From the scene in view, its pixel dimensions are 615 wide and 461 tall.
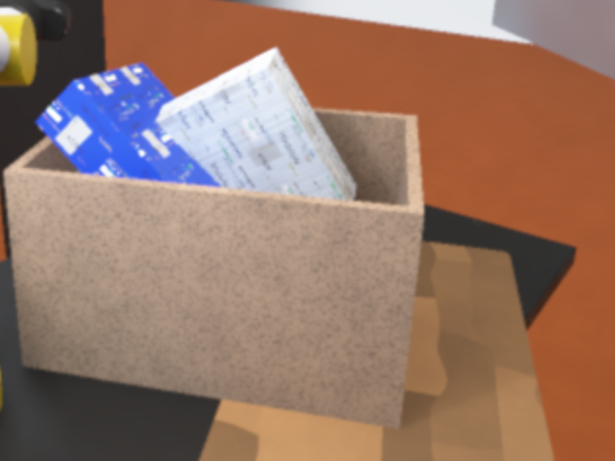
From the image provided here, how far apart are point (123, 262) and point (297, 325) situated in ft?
0.56

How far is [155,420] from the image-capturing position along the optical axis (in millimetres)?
724

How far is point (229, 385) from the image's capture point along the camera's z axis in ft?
2.46

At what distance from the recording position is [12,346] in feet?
2.63

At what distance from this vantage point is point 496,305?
950 mm

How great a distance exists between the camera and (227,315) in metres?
0.71

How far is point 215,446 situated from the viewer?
70.2cm

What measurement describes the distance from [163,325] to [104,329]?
6.2 cm

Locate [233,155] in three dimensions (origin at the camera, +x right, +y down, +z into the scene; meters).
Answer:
(-0.078, -0.079, 0.789)

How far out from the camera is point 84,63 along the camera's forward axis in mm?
2076

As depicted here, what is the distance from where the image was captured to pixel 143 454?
686 millimetres

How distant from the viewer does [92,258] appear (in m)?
0.70

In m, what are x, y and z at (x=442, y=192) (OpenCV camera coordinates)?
(0.482, -0.145, 2.863)

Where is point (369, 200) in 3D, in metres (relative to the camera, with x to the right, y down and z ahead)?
(0.072, -0.037, 0.917)
